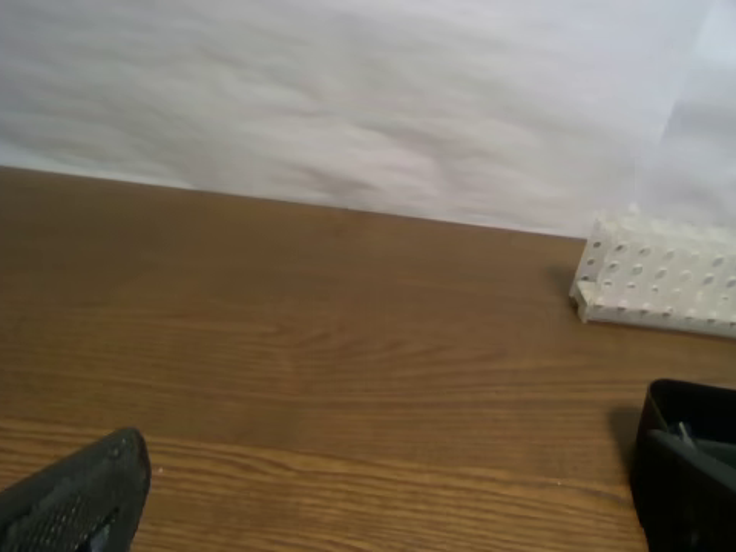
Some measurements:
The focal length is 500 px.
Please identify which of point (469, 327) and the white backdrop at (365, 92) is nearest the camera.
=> Point (469, 327)
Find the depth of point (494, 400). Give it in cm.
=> About 36.2 cm
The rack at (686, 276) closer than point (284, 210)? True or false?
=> True
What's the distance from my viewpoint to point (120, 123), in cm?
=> About 61.6 cm
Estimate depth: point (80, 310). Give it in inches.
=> About 16.2 in
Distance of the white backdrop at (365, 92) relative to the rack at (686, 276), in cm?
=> About 38.3 cm
